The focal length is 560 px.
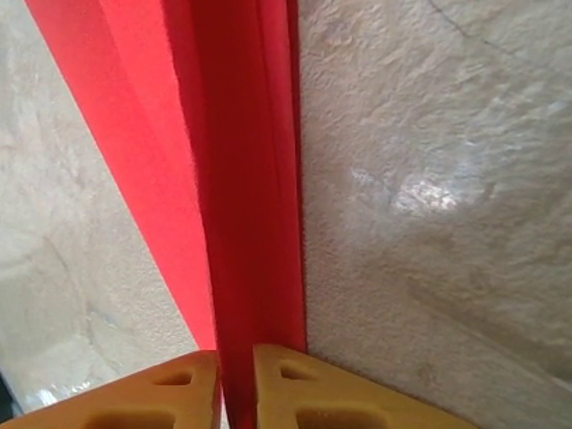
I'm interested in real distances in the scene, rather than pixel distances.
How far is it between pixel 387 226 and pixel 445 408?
0.02m

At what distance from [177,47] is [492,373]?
53 mm

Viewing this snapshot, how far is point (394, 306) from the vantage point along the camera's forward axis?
73mm

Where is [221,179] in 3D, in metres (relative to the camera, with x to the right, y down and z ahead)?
(-0.009, -0.005, 0.075)

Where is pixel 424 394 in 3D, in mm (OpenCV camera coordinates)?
(17, 23, 74)

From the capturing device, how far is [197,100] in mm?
70

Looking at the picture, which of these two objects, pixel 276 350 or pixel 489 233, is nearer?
pixel 489 233

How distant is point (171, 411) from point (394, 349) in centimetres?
3.0

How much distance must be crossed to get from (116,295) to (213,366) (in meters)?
0.07

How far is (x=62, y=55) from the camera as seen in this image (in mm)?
125

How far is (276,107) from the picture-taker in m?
0.07

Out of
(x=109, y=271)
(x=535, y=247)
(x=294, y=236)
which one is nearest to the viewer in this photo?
(x=535, y=247)

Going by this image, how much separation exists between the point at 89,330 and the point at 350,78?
0.14 metres

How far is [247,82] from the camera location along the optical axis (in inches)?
2.78

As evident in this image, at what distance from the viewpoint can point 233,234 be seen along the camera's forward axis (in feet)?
0.26

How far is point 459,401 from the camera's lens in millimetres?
70

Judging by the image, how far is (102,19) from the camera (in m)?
0.10

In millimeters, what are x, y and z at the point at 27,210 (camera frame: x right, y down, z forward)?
(-90, -1, 186)

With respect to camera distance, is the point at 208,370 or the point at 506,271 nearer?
the point at 506,271

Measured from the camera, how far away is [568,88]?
0.164 feet

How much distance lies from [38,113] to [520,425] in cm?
13.8

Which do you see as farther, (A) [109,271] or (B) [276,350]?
(A) [109,271]

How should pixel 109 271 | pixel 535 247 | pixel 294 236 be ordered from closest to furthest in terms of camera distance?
1. pixel 535 247
2. pixel 294 236
3. pixel 109 271
